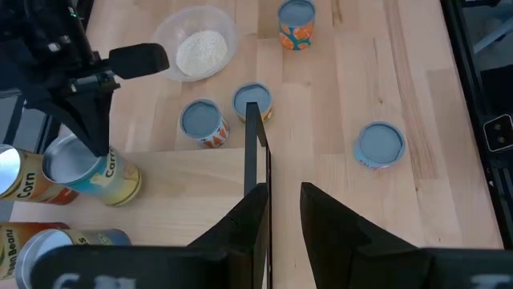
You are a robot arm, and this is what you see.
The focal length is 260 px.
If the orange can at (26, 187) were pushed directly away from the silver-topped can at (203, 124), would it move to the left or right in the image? Left.
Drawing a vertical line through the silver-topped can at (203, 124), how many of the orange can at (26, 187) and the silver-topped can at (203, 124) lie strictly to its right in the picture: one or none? None.
